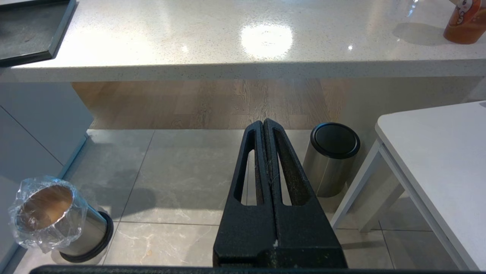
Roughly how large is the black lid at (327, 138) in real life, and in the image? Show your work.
Real span: about 20.1 cm
Edge pixels: (310, 134), (359, 146)
Span in pixels = sqrt((359 - 310)^2 + (146 - 134)^2) = 50 px
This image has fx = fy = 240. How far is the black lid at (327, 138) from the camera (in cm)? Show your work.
Depth = focal length * real span / span in pixels = 240 * 20.1 / 50 = 96.5 cm
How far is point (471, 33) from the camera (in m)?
0.468
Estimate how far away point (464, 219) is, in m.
0.378
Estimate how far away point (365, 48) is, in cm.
48.9
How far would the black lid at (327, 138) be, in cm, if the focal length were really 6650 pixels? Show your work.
Depth = focal length * real span / span in pixels = 6650 * 20.1 / 50 = 2673.3 cm
